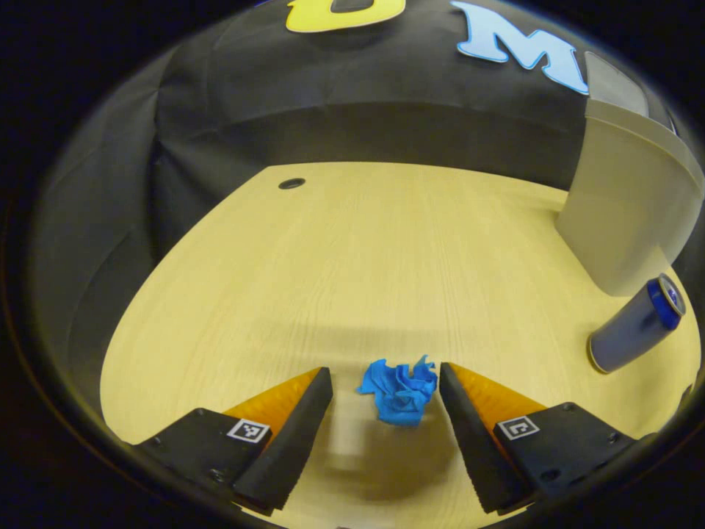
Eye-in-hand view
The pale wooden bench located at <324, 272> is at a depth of 25.8 cm.
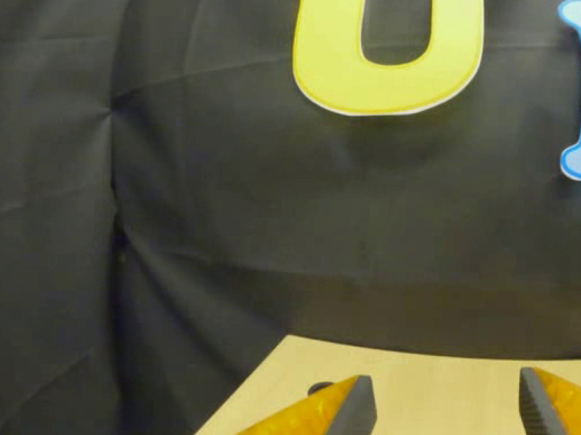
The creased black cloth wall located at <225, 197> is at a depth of 66.4 cm.
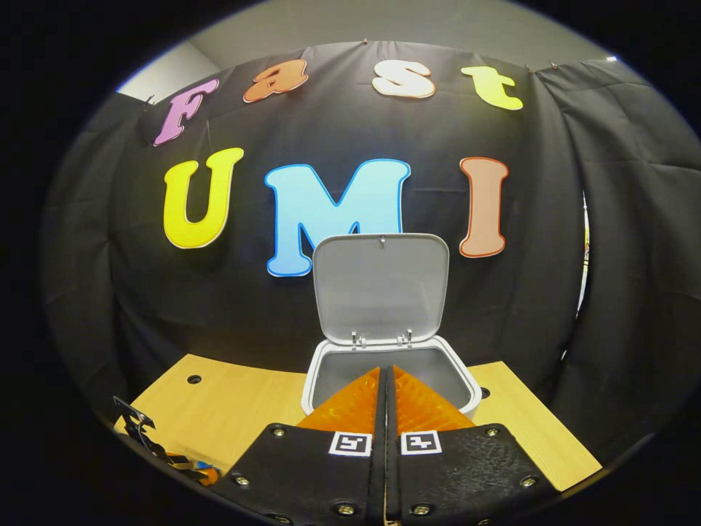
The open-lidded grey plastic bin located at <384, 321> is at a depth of 34.0 cm.
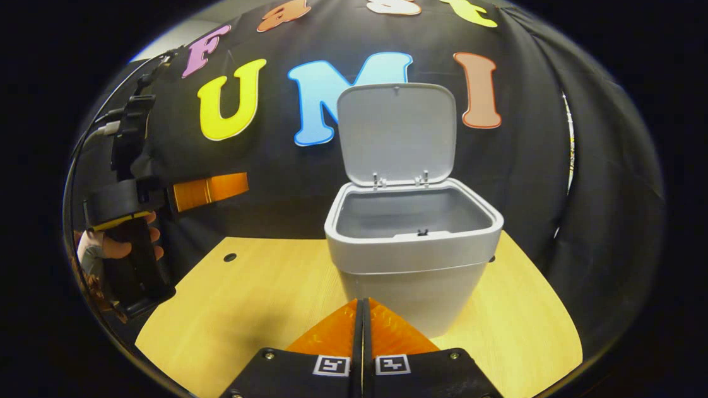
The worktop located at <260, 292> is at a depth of 45.0 cm.
